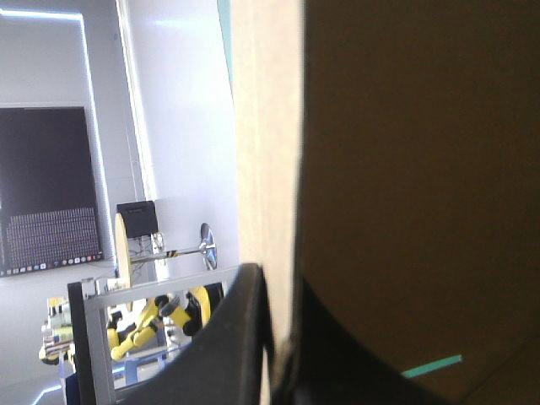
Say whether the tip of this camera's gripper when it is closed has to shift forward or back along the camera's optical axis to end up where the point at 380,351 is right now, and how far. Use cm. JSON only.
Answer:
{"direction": "forward", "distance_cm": 5.7}

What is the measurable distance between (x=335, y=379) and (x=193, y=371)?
22 millimetres

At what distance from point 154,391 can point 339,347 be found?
3.2cm

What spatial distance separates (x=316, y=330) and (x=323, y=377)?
0.02 m

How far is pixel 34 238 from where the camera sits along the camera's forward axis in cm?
356.0

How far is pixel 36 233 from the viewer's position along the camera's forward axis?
3571mm

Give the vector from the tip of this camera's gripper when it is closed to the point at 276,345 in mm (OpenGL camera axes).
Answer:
(0, -3, 32)

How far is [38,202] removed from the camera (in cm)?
360.5

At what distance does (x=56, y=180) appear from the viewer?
3.69 meters

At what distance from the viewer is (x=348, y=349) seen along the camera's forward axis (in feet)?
0.24

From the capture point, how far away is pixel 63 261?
142.90 inches

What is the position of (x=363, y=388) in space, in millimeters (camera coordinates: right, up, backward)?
(14, -30, -61)

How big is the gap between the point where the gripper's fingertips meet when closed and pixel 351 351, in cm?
4.9

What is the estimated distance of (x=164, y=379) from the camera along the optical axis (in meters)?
0.07

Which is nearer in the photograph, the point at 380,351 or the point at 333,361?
the point at 333,361

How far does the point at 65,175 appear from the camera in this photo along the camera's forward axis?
3724 millimetres

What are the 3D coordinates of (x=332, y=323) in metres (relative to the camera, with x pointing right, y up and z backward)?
(0.013, -0.028, -0.083)

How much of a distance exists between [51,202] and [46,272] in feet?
1.95

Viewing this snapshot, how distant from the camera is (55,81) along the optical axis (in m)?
3.79

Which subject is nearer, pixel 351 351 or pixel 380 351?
pixel 351 351

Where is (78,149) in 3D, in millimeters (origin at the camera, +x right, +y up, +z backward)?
(-1704, 289, -3797)

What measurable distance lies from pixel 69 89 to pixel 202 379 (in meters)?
4.26
